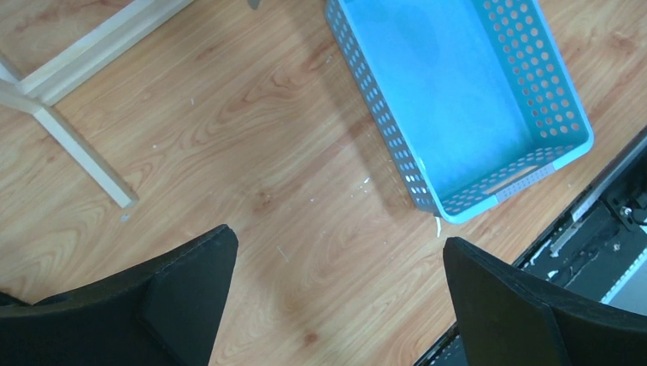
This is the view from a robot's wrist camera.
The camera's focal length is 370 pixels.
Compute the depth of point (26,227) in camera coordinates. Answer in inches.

15.3 in.

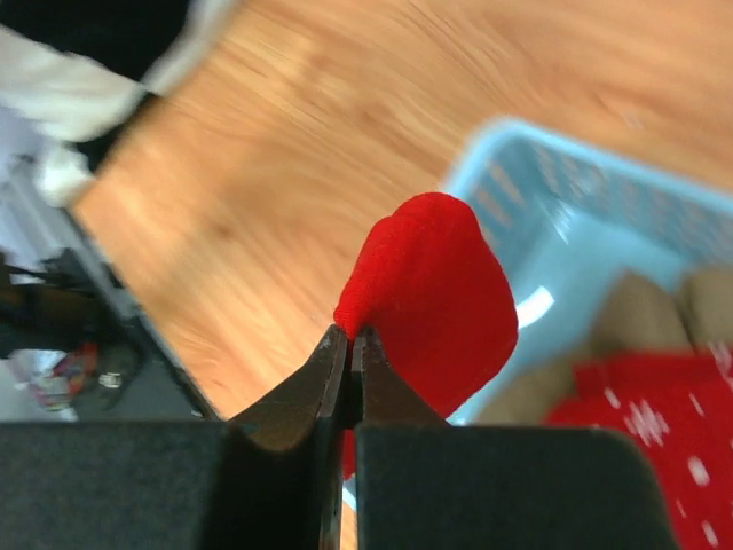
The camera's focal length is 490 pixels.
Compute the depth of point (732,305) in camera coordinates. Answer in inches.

9.1 in.

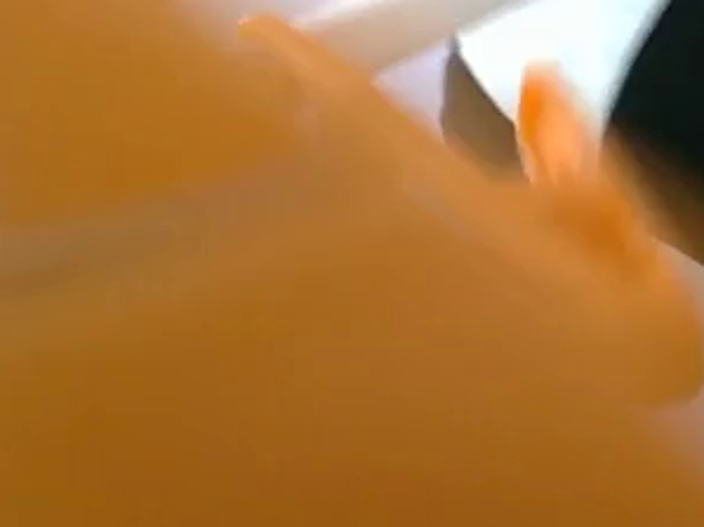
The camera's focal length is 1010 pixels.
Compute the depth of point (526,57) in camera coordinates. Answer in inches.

18.3 in.

